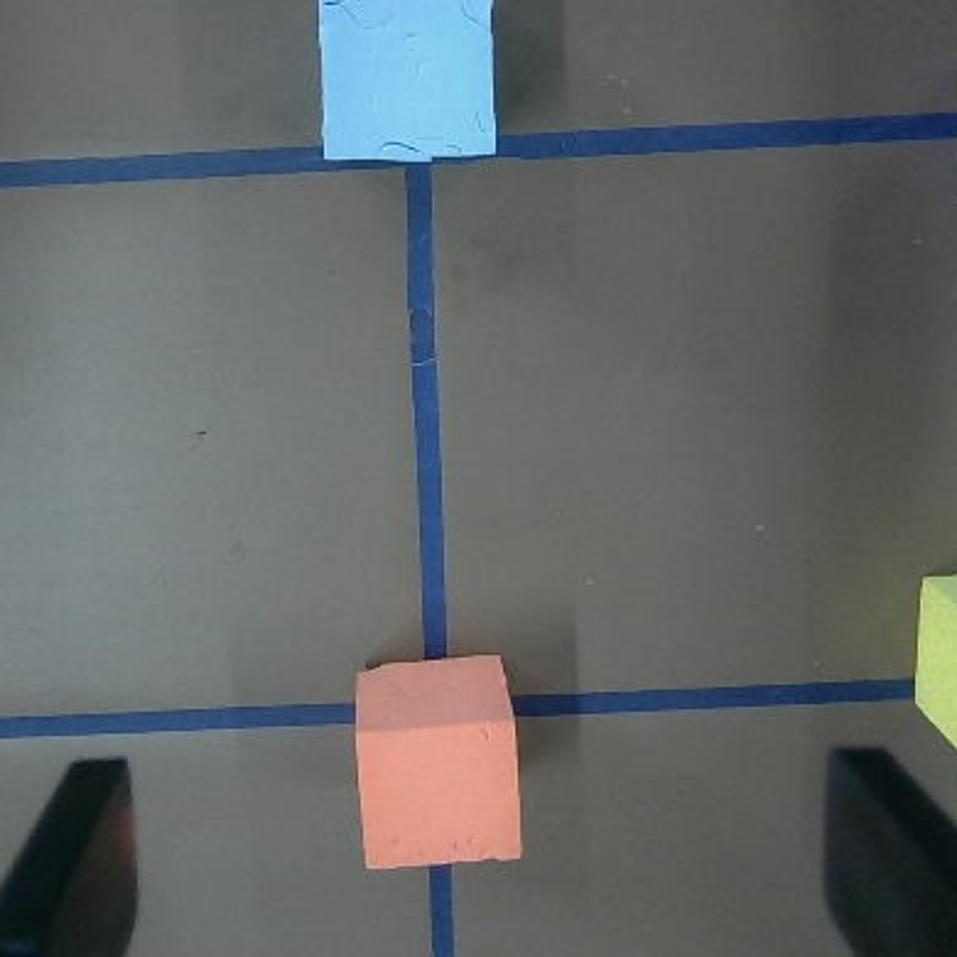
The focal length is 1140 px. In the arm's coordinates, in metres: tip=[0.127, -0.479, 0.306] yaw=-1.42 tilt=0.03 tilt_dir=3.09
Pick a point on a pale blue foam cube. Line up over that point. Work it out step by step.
Pale blue foam cube: pixel (408, 38)
Spot straight below the gripper: (424, 400)
Gap right in the image ≈ -0.004 m
Gap up in the image ≈ 0.134 m
Image right, in the arm's axes = (cos(yaw), sin(yaw)) = (cos(-1.42), sin(-1.42)) = (0.150, -0.989)
Image up, in the arm's axes = (-sin(yaw), cos(yaw)) = (0.989, 0.150)
Move = gap right × image right + gap up × image up = -0.004 × (0.150, -0.989) + 0.134 × (0.989, 0.150) = (0.132, 0.024) m
Target = tip + move = (0.127, -0.479) + (0.132, 0.024) = (0.259, -0.455) m
Length of the move = √(0.132² + 0.024²) = 0.134 m
Lined up already (within 0.02 m)? 0.134 ≥ 0.02, so no
